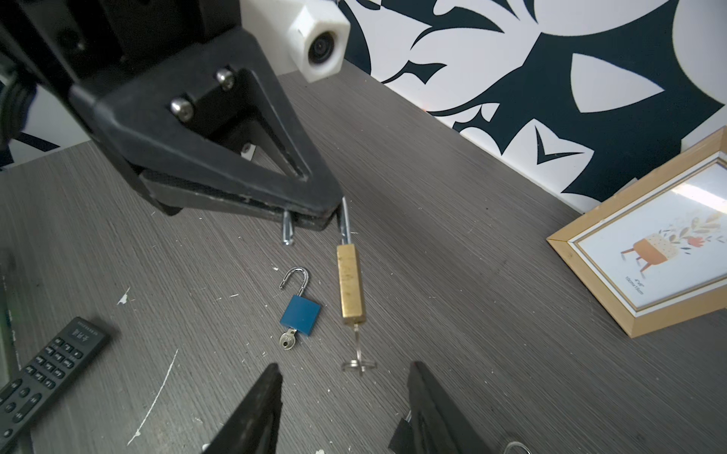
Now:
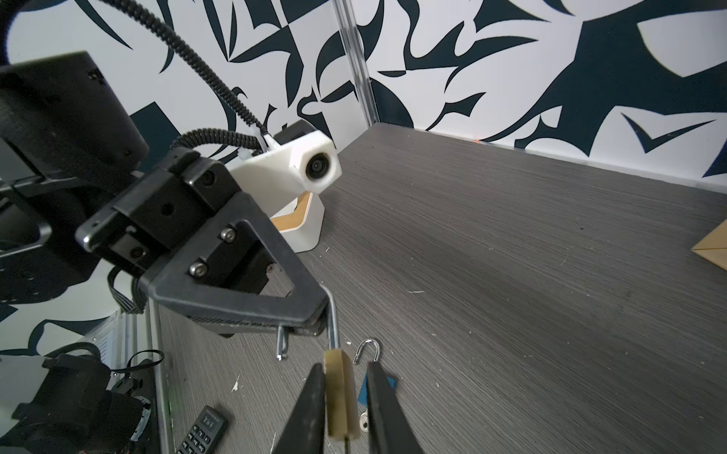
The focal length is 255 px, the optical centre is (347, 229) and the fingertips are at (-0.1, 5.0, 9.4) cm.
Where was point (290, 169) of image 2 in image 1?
[289, 33]
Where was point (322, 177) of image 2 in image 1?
[322, 64]
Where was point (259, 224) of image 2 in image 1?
[269, 84]
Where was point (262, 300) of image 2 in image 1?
[273, 176]
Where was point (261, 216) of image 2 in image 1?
[270, 75]
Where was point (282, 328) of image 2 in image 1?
[289, 214]
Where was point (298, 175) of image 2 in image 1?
[300, 47]
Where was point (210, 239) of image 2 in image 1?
[201, 74]
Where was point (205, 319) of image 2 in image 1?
[176, 180]
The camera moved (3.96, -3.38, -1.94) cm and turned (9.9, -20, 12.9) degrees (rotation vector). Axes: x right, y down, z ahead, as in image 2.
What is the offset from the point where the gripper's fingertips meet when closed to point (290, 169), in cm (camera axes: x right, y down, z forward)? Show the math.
Same point in image 1: (289, 33)
Lens distortion: small
Without the rotation = (289, 33) rotated by (-9.9, 20, -12.9) degrees = (348, 107)
Parallax in y = 107 - 169 = -62 px
Pixels from centre = 107 - 229 = -122 px
Depth = (focal length * move down - pixels from centre * move ahead) / parallax = (255 * (-3.38) - (-122) * (-1.94)) / (-62) = (-861.9 - 236.68) / (-62) = -1098.58 / (-62) = 17.7 cm
Right of the camera ≈ -4.0 cm
Down from the camera ≈ -3.9 cm
Offset = (right, down, depth) - fingertips = (-4.0, -3.9, 17.7) - (-0.1, 5.0, 9.4) = (-3.9, -8.9, 8.3) cm
Is that point where the fingertips would close? no
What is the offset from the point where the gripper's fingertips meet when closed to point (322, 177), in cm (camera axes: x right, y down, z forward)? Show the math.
Same point in image 1: (322, 64)
Lens distortion: small
Without the rotation = (322, 64) rotated by (-9.9, 20, -12.9) degrees = (381, 119)
Parallax in x = 381 - 322 = 59 px
Pixels from centre = 381 - 347 = 34 px
Depth = (focal length * move right - pixels from centre * move ahead) / parallax = (255 * 3.96 - 34 * (-1.94)) / 59 = (1009.8 - (-65.96)) / 59 = 1075.76 / 59 = 18.2 cm
Right of the camera ≈ -1.8 cm
Down from the camera ≈ -3.5 cm
Offset = (right, down, depth) - fingertips = (-1.8, -3.5, 18.2) - (-0.1, 5.0, 9.4) = (-1.7, -8.5, 8.8) cm
Is that point where the fingertips would close? no
